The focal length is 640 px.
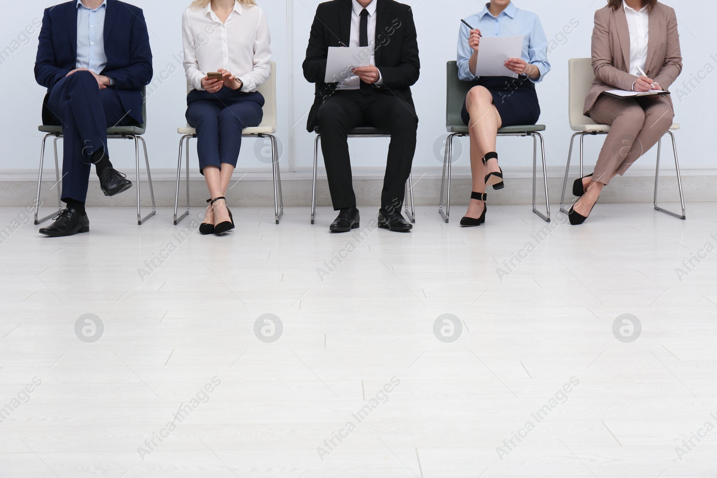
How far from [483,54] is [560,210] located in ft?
3.34

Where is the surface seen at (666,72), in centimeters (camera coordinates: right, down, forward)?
(153, -82, 318)

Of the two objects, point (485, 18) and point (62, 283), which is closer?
point (62, 283)

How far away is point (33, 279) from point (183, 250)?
0.59 metres

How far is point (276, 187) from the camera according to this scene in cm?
331

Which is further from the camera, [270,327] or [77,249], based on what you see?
[77,249]

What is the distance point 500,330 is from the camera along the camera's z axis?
1541mm

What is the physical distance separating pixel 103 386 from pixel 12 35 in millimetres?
3378

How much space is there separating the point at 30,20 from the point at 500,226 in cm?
299

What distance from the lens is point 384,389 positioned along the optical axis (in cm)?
121

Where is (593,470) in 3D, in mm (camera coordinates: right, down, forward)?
(343, 337, 936)

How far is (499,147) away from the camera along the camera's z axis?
399 cm

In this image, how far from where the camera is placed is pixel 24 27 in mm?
3814

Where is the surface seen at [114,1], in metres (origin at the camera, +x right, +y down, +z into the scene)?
(-1.21, -1.18, 3.17)

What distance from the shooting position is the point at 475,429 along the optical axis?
1057 millimetres

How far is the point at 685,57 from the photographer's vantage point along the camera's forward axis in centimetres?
394

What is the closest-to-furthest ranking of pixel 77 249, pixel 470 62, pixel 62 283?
pixel 62 283, pixel 77 249, pixel 470 62

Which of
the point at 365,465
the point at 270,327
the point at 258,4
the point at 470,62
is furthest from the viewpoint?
the point at 258,4

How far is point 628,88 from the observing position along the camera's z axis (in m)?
3.09

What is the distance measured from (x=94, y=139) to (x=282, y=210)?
3.33ft

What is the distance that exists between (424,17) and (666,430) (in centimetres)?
328

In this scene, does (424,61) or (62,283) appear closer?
(62,283)

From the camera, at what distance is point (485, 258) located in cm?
234
